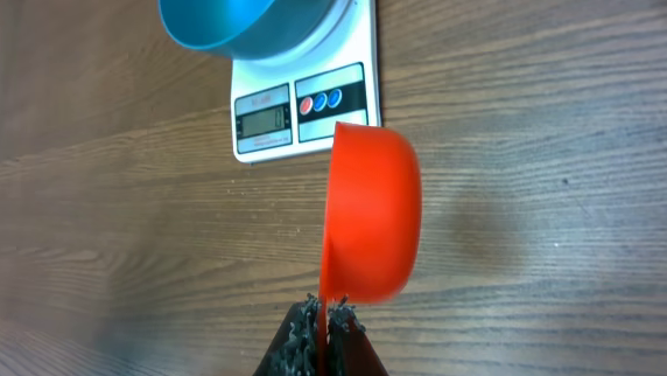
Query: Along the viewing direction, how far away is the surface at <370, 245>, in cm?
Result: I'd estimate 10.4cm.
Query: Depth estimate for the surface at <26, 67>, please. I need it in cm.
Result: About 74.4cm.
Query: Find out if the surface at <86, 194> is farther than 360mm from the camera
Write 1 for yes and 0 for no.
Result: 1
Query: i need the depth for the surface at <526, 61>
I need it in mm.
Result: Depth: 255mm.
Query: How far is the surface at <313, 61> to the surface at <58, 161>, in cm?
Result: Estimated: 51.7cm.
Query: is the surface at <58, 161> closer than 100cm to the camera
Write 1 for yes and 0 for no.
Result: 1
